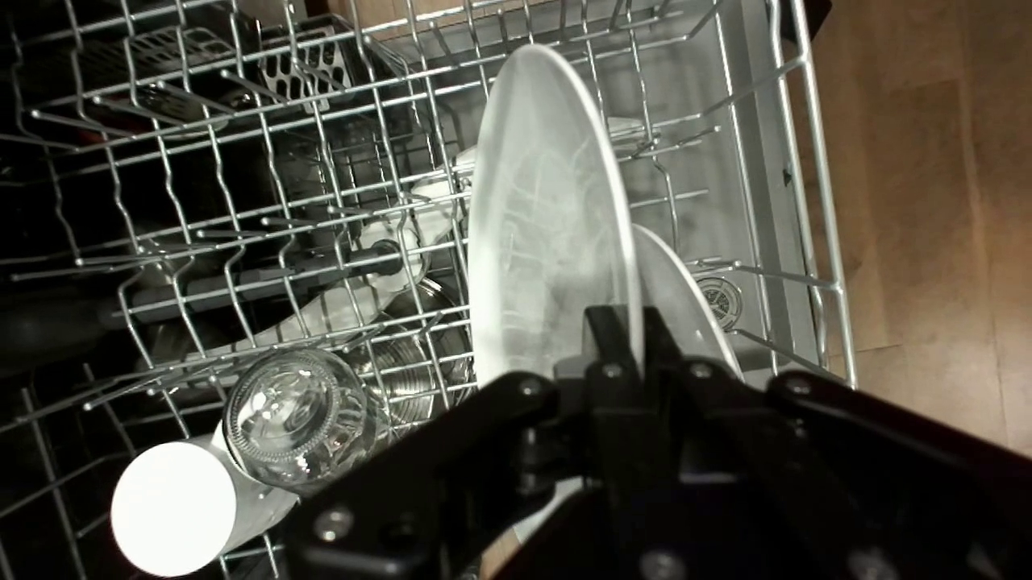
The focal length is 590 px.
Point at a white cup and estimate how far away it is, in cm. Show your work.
Pixel: (191, 508)
Edge pixels: (163, 443), (225, 551)
Apparent size = sqrt((225 - 163)^2 + (551 - 443)^2) = 125 px
Actual size: about 7.9 cm
Depth = focal length * actual size / apparent size = 590 * 7.9 / 125 = 37.3 cm
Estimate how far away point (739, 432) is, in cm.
9.8
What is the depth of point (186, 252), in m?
0.451
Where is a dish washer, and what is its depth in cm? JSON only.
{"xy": [223, 139], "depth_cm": 44.7}
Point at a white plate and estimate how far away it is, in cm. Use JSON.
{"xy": [672, 292], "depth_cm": 29.3}
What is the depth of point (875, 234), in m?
1.012
